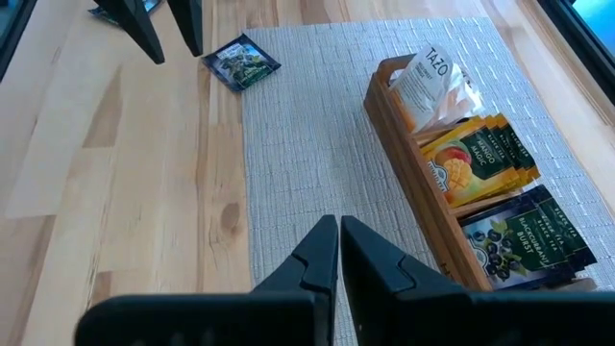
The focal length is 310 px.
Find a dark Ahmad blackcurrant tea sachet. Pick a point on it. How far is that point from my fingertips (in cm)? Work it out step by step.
Where the fingertips would meet: at (343, 226), depth ≈ 10.9 cm
Dark Ahmad blackcurrant tea sachet: at (240, 62), depth ≈ 37.5 cm
Ahead = object depth - fingertip depth = 37.5 - 10.9 = 26.6 cm
Right of the fingertips ≈ -9.8 cm
Down from the fingertips ≈ -15.2 cm
Straight-line distance = sqrt(ahead^2 + right^2 + down^2) = sqrt(26.6^2 + (-9.8)^2 + (-15.2)^2) = 32.2 cm
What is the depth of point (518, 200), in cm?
25.8
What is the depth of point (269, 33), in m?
0.406
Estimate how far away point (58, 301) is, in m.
0.247
